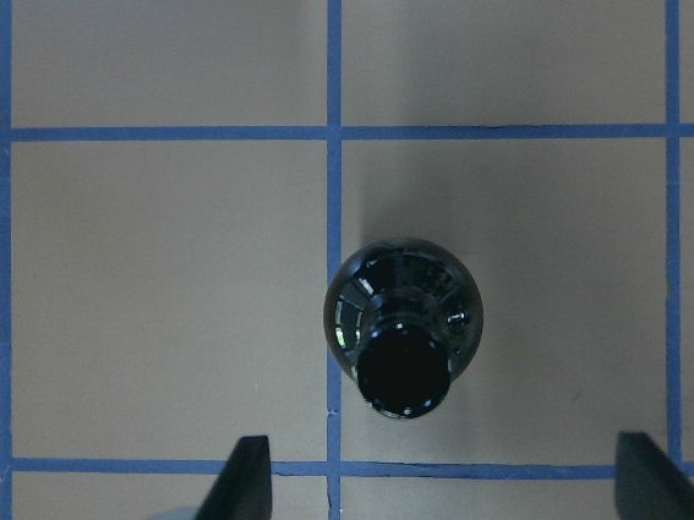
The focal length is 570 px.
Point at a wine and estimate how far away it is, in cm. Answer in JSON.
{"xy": [404, 339], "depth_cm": 15.4}
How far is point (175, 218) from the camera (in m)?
0.406
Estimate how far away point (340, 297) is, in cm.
25.5
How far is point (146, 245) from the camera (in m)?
0.406
